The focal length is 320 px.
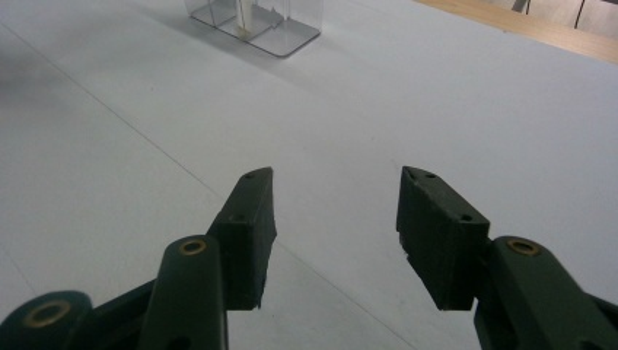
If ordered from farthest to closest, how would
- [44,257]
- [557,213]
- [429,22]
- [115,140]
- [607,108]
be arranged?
[429,22]
[607,108]
[115,140]
[557,213]
[44,257]

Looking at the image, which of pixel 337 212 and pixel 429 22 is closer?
pixel 337 212

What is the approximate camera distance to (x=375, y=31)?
0.977 ft

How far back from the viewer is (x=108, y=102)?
23.2cm

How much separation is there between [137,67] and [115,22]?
9.0 cm

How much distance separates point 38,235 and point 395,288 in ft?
0.61

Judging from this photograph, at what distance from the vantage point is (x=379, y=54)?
0.900 feet

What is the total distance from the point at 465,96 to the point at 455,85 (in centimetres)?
1.4

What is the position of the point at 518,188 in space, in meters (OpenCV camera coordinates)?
(0.127, 0.009, 0.190)

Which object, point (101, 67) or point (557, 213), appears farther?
point (101, 67)

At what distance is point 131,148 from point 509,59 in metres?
0.31

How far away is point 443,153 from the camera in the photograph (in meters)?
0.21

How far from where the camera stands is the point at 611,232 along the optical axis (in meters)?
0.17

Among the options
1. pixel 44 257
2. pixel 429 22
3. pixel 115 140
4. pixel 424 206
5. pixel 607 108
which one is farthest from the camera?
pixel 429 22

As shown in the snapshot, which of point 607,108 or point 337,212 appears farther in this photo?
point 607,108

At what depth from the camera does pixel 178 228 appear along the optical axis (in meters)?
0.17

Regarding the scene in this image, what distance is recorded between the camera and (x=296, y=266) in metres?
0.16

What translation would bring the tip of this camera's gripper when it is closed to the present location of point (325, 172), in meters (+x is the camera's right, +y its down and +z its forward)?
(0.002, -0.008, 0.083)

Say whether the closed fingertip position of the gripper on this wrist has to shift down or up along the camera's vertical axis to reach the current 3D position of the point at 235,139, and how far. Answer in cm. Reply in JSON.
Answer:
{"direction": "up", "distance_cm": 3.0}

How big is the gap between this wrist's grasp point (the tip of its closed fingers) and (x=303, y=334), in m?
0.07

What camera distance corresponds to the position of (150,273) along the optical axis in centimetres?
15.6

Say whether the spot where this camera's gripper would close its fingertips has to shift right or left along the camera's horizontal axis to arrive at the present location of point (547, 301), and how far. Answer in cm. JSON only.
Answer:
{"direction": "right", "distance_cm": 3.1}

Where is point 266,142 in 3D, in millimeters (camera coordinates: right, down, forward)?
(-28, -21, 210)

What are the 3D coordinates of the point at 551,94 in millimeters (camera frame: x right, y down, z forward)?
(190, -63, 245)

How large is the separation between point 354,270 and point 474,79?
19.3cm

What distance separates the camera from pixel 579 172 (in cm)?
19.9

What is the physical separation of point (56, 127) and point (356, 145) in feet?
0.68
